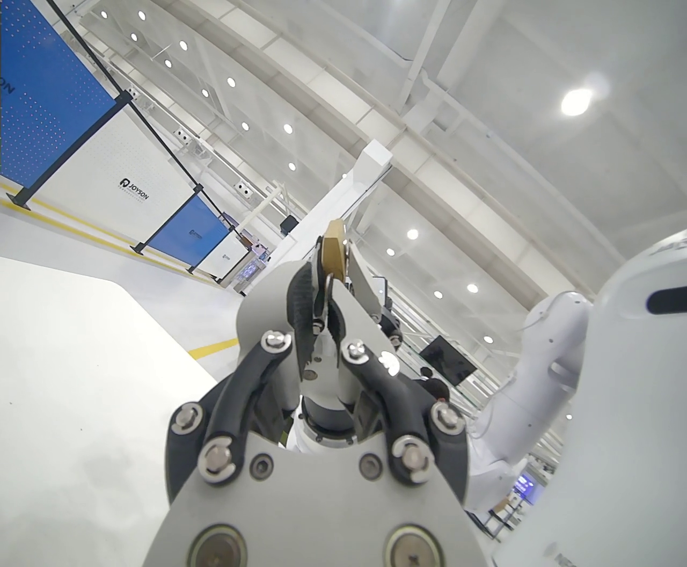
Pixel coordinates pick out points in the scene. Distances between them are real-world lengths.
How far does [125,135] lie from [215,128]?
5818mm

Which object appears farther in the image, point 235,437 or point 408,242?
point 408,242

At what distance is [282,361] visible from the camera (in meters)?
0.095

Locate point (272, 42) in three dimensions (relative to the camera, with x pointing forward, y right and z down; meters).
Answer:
(5.454, -1.167, -5.492)

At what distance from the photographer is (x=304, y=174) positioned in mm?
6795

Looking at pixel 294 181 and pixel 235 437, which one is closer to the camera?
pixel 235 437

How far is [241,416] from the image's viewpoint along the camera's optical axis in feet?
0.249

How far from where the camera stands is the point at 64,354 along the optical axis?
315 millimetres

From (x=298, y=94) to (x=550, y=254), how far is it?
6318 millimetres

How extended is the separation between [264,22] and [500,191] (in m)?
6.464

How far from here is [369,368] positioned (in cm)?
9.0

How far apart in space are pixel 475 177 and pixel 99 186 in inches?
240.73

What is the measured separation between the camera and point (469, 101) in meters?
4.438

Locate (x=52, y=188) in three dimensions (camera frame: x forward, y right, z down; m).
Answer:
(1.859, -2.160, -0.781)

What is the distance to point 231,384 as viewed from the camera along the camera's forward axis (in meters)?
0.085

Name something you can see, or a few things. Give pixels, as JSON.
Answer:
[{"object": "key", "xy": [328, 283]}]

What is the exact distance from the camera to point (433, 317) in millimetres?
6760

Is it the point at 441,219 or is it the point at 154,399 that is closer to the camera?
the point at 154,399
